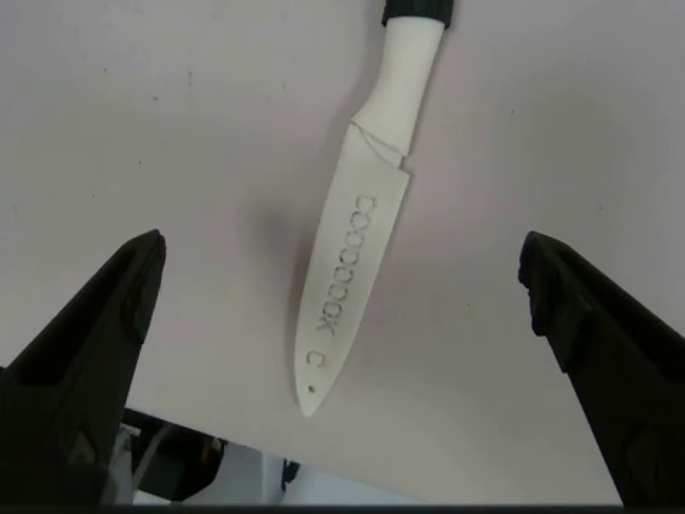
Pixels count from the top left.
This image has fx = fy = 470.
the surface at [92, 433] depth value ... 80 mm
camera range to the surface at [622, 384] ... 86 mm
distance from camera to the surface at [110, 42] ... 161 mm
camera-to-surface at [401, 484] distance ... 195 mm
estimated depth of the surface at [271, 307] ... 181 mm
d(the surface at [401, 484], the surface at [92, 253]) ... 157 mm
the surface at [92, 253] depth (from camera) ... 176 mm
